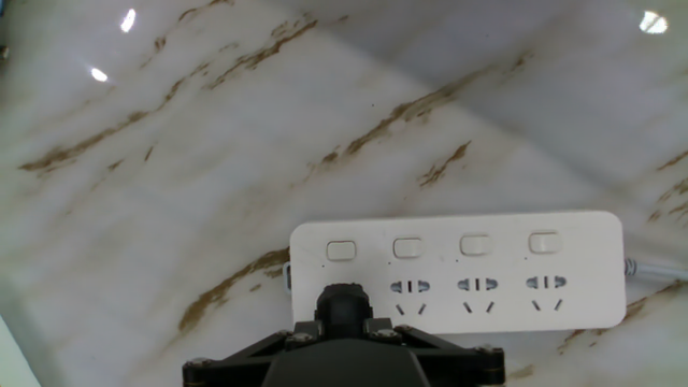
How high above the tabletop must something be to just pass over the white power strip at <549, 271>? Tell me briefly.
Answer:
It reaches 0.074 metres.
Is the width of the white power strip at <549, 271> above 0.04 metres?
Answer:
yes
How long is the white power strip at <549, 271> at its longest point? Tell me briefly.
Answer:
Maybe 0.177 metres.
